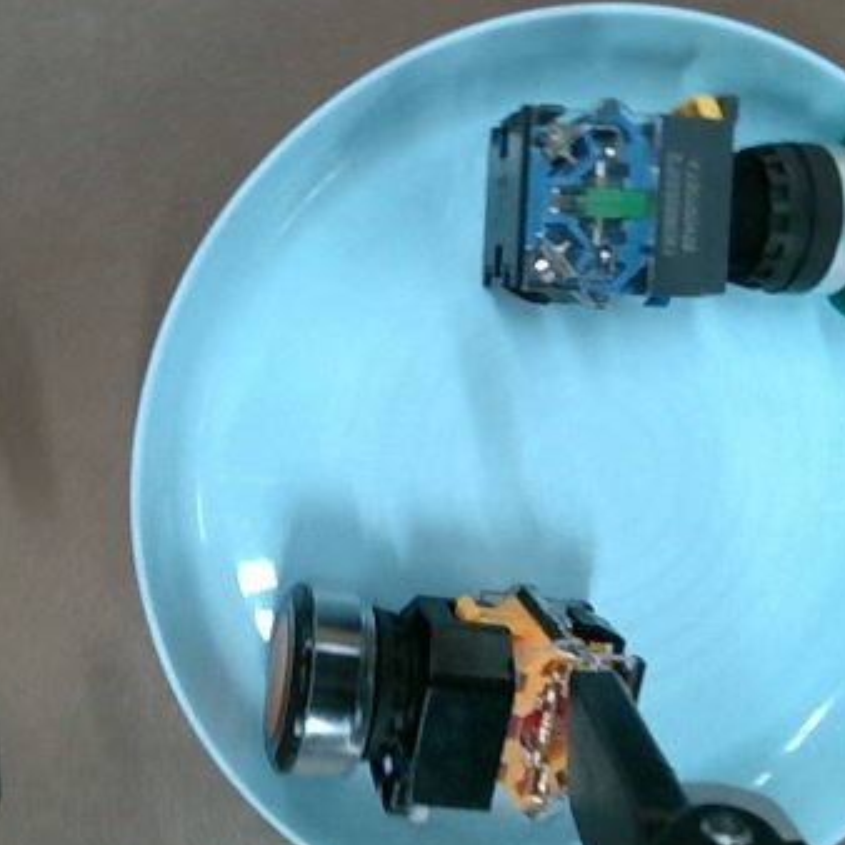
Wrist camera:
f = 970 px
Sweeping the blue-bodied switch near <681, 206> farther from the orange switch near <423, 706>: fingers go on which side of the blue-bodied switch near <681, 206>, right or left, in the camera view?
left

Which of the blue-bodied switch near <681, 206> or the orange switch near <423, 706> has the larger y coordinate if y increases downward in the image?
the orange switch

